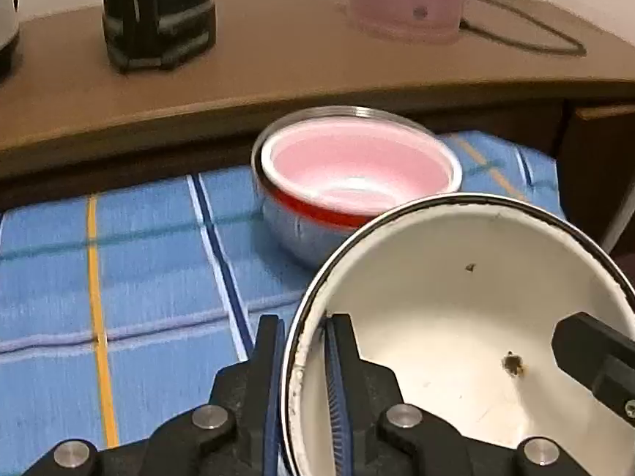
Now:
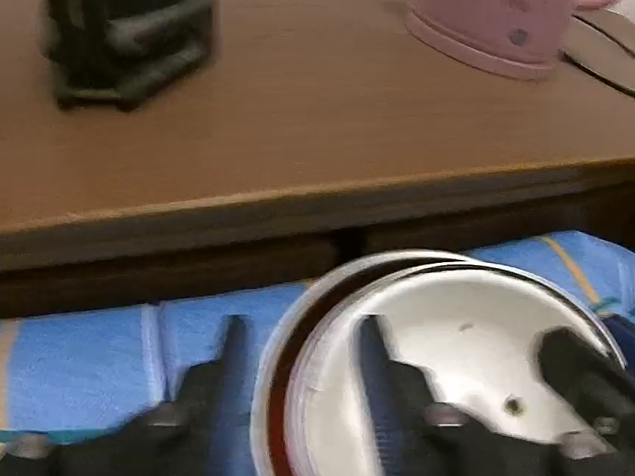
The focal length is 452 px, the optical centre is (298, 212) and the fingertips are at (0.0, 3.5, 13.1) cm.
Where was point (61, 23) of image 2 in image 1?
[124, 20]
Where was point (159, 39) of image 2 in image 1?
[185, 27]
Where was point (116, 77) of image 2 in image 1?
[160, 51]
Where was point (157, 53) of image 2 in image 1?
[184, 37]
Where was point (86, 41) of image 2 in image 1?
[137, 31]
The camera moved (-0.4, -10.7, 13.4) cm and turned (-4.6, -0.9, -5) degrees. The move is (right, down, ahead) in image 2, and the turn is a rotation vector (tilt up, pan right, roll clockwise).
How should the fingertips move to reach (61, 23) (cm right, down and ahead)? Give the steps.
Match in image 1: (124, 20)
Lens distortion: too large to triangulate
Depth by eye ~ 19.1 cm
Right of the camera ~ -12.0 cm
Down from the camera ~ -9.5 cm
Offset = (right, down, depth) - fingertips = (-12.0, -9.5, 19.1) - (0.0, 3.5, 13.1) = (-12.0, -13.0, 6.0) cm
Between the fingers? no
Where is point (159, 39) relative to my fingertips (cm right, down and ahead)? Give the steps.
Match in image 1: (185, 27)
Lens distortion: too large to triangulate
Depth by eye ~ 22.3 cm
Right of the camera ~ -7.5 cm
Down from the camera ~ -9.3 cm
Offset = (right, down, depth) - fingertips = (-7.5, -9.3, 22.3) - (0.0, 3.5, 13.1) = (-7.5, -12.8, 9.2) cm
Between the fingers? no
